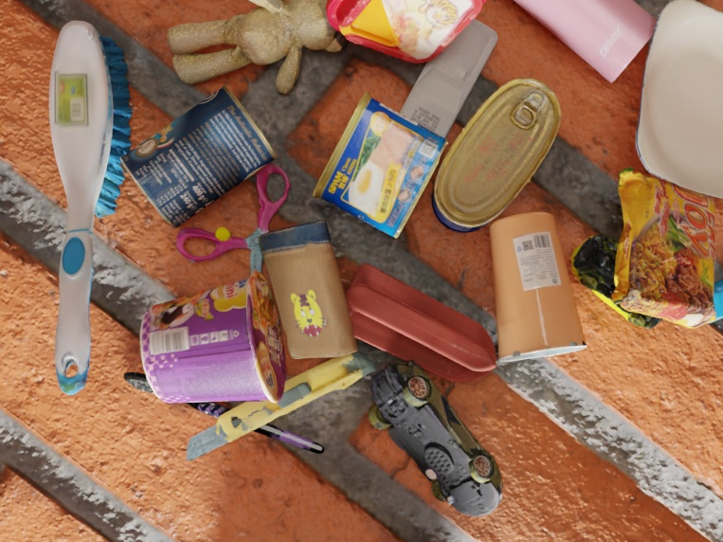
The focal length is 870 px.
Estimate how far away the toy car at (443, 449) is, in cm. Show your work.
Opposite edges: (377, 372), (496, 508)
Real size parallel to the image plane ~ 15.8 cm
Size in pixels = sqrt((496 - 377)**2 + (508 - 372)**2) = 181 px
Depth = focal length * real size / size in pixels = 870 * 15.8 / 181 = 75.9 cm
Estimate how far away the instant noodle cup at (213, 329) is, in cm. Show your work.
Opposite edges: (140, 338), (284, 338)
Real size parallel to the image plane ~ 12.1 cm
Size in pixels = 284 - 140 = 144 px
Depth = focal length * real size / size in pixels = 870 * 12.1 / 144 = 73.1 cm
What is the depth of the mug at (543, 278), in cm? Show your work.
Opposite edges: (523, 213), (542, 357)
Real size parallel to the image plane ~ 12.8 cm
Size in pixels = sqrt((542 - 523)**2 + (357 - 213)**2) = 145 px
Depth = focal length * real size / size in pixels = 870 * 12.8 / 145 = 76.8 cm
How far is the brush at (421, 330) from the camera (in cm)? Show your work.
Opposite edges: (346, 289), (495, 367)
Real size parallel to the image plane ~ 14.7 cm
Size in pixels = sqrt((495 - 346)**2 + (367 - 289)**2) = 168 px
Depth = focal length * real size / size in pixels = 870 * 14.7 / 168 = 76.1 cm
